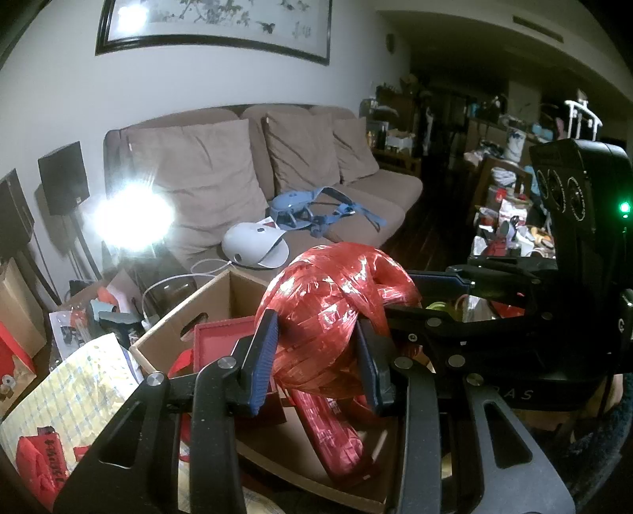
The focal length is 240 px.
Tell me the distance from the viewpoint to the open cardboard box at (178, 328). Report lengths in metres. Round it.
around 0.34 m

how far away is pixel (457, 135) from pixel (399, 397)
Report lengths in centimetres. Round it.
around 439 cm

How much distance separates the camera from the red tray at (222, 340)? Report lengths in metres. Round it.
around 0.29 m

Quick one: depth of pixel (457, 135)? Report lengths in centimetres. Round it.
around 319 cm

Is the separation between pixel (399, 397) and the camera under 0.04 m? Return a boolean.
false

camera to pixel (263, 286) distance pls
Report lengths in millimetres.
around 393 mm

